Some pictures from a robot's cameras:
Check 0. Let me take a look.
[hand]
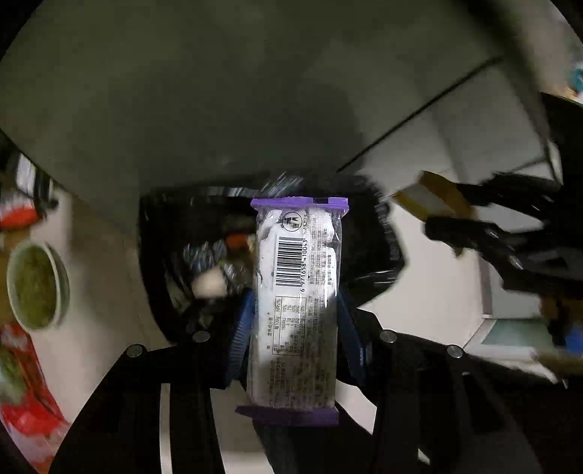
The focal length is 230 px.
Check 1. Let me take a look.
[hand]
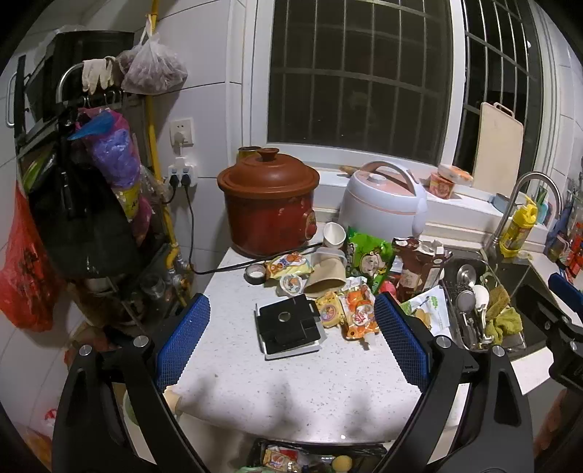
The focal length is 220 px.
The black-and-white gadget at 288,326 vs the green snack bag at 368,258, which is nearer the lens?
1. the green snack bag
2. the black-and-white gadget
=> 2
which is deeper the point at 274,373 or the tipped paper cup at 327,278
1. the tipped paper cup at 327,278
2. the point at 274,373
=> 1
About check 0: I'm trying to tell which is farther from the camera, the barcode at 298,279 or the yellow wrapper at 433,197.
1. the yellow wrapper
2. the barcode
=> 1
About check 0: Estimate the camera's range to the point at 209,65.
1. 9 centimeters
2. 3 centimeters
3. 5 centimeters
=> 1
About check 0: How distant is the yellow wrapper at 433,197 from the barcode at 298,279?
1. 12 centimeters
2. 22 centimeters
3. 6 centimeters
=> 1
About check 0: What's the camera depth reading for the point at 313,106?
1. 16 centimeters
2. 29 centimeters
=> 1
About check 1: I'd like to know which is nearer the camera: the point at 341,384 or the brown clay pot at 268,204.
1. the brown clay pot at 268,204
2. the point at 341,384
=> 2
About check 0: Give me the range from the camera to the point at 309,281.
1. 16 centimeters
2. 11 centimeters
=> 2
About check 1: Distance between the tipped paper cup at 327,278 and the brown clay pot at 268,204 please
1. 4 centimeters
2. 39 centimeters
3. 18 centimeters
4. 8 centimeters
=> 3
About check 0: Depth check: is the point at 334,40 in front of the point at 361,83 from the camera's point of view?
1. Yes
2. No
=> 1
